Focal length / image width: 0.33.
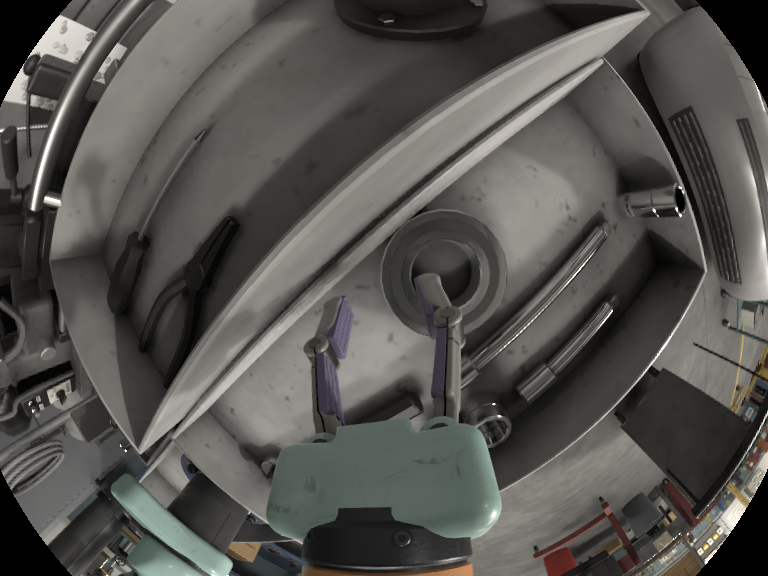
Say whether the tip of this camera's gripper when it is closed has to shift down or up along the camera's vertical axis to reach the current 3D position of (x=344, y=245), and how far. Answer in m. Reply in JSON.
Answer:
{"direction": "up", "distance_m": 0.034}

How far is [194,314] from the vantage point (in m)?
0.148

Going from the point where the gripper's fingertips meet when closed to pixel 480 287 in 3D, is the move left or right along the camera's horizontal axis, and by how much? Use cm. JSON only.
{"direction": "right", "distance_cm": 6.7}

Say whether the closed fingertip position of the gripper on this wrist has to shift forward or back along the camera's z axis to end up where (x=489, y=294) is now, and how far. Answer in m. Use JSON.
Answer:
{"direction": "forward", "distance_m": 0.039}

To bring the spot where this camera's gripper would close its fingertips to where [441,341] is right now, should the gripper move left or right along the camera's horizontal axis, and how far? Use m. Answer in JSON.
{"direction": "right", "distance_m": 0.021}

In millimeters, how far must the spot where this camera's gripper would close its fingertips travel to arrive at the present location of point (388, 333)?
80

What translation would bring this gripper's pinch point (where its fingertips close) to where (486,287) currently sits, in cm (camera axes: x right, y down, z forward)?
(7.1, -1.3, 3.9)

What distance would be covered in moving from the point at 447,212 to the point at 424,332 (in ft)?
0.275

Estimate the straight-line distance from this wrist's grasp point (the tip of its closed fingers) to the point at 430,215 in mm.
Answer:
76

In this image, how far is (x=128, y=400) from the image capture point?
0.413 feet

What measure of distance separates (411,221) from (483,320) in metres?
0.085

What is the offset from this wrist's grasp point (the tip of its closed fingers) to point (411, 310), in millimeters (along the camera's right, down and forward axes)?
(19, 3, 45)

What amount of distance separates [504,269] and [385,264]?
8.3cm

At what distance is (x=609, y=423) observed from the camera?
940 mm

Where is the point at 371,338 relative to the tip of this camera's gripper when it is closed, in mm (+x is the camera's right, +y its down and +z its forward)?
(-10, 29, 78)

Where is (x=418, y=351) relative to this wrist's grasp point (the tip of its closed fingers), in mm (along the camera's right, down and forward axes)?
(29, 40, 76)

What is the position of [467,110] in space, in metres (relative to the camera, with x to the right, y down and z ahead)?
(0.026, -0.056, 0.064)

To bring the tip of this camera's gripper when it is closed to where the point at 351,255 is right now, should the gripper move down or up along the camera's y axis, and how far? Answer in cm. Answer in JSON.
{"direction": "up", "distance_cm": 2.9}

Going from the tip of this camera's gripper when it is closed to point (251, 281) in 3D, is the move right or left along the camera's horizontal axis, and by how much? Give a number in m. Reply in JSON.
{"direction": "left", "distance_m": 0.039}

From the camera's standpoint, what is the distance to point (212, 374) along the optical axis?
127 mm
